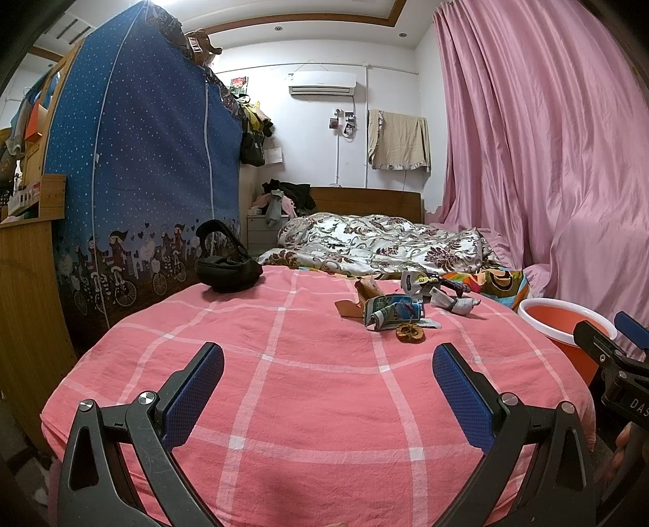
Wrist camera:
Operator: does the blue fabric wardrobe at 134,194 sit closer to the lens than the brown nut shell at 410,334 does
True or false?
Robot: false
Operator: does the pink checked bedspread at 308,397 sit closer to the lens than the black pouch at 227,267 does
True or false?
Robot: true
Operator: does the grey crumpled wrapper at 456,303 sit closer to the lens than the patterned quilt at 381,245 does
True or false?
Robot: true
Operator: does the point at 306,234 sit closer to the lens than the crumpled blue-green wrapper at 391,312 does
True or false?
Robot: false
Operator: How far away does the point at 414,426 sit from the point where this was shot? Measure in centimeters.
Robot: approximately 13.2cm
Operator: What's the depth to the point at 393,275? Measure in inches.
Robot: approximately 32.3in
